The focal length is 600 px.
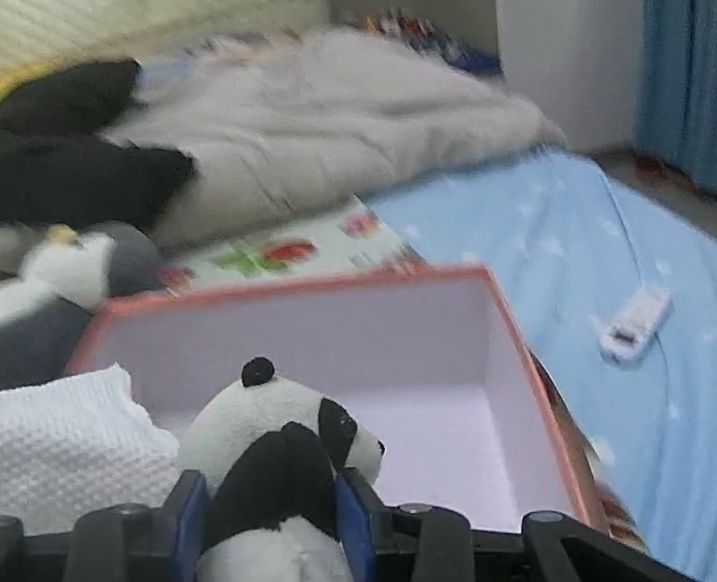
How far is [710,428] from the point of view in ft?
1.395

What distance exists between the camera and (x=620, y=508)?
0.289 m

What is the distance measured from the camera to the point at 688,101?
6.600 feet

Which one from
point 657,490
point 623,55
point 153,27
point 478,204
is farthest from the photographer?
point 623,55

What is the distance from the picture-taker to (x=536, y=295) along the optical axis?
24.36 inches

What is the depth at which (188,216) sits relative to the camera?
74.0 centimetres

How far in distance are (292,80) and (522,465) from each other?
3.181 ft

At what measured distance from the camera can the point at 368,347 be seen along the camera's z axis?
481 mm

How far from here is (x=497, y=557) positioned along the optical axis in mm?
87

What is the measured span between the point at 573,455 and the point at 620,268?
1.373 feet

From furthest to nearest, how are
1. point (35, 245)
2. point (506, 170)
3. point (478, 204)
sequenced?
point (506, 170) > point (478, 204) > point (35, 245)

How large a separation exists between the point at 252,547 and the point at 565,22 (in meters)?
2.171

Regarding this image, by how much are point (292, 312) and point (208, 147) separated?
1.375ft

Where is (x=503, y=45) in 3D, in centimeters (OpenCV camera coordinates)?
(49.7, -81.3, 183.3)

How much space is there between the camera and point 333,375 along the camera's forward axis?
495 millimetres

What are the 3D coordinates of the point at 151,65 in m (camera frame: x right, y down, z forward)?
(-0.418, -0.484, 1.144)

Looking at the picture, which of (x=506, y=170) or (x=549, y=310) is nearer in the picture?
(x=549, y=310)

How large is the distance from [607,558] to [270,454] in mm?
81

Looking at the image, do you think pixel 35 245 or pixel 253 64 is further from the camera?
pixel 253 64

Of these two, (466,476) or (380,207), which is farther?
(380,207)

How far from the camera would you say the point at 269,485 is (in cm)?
12.7

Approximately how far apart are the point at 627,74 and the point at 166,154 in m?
2.043

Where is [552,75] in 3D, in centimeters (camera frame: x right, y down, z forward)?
(70.4, -76.7, 196.0)
